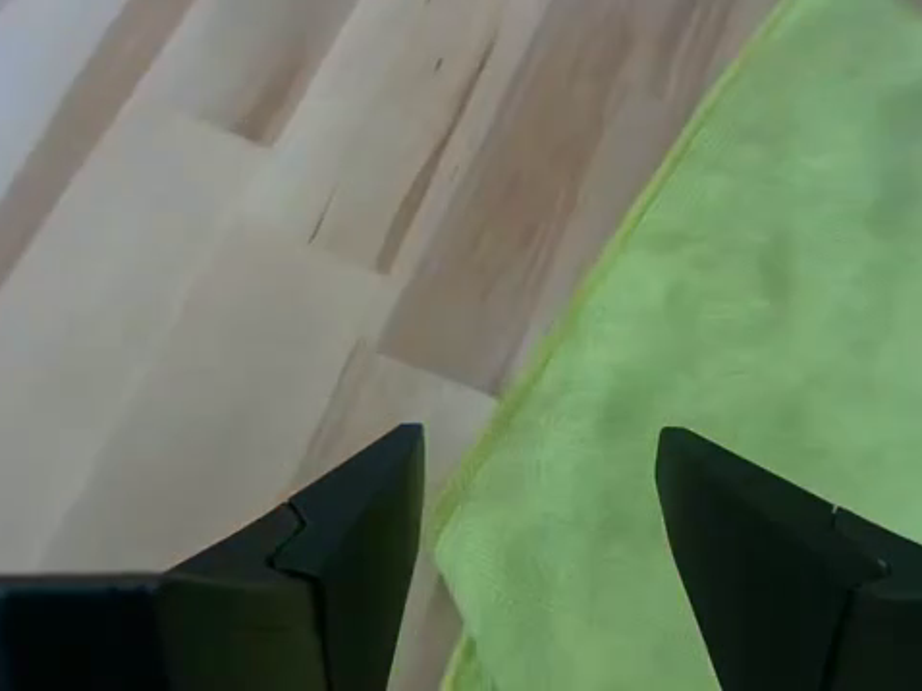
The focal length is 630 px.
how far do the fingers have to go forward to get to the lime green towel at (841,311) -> ~9.9 centimeters
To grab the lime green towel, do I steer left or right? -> right
